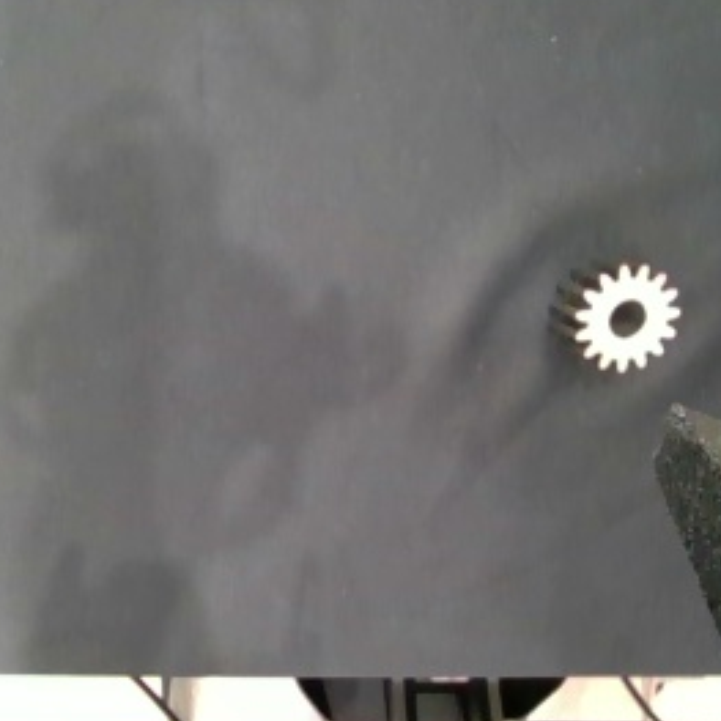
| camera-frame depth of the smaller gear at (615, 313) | 35.1 cm |
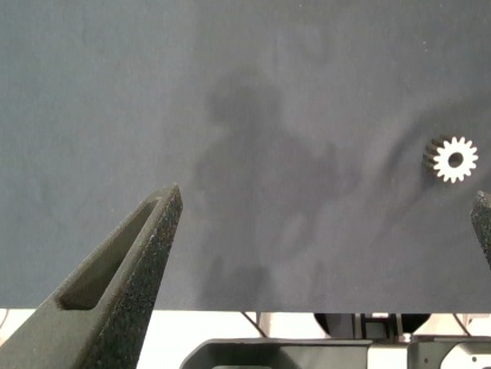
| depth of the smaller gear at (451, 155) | 35.7 cm |
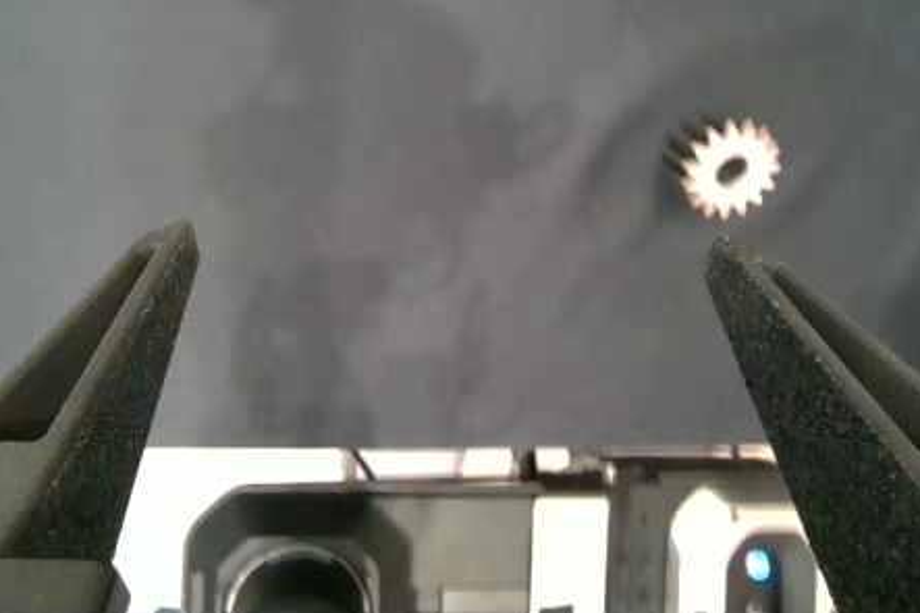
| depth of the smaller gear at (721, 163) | 29.7 cm |
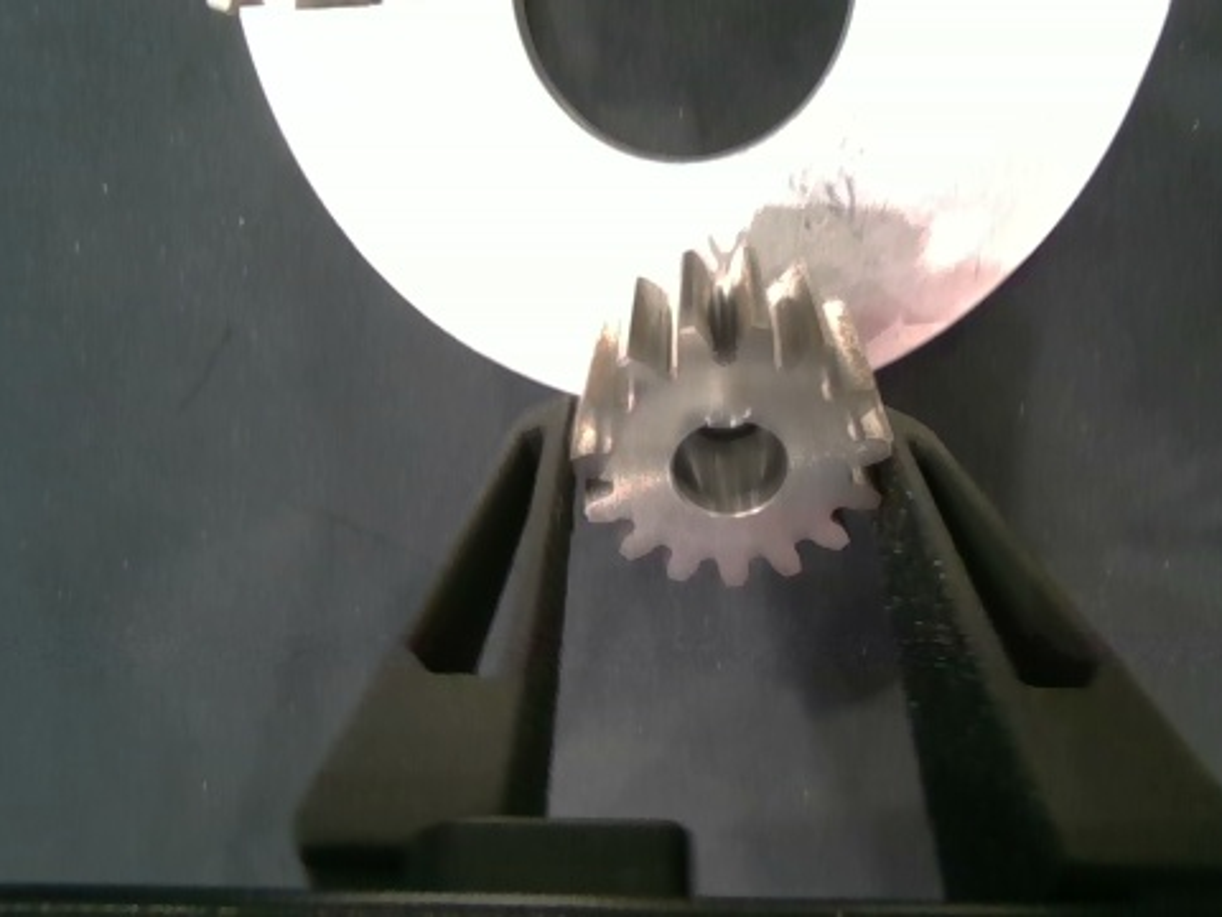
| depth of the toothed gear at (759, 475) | 11.7 cm |
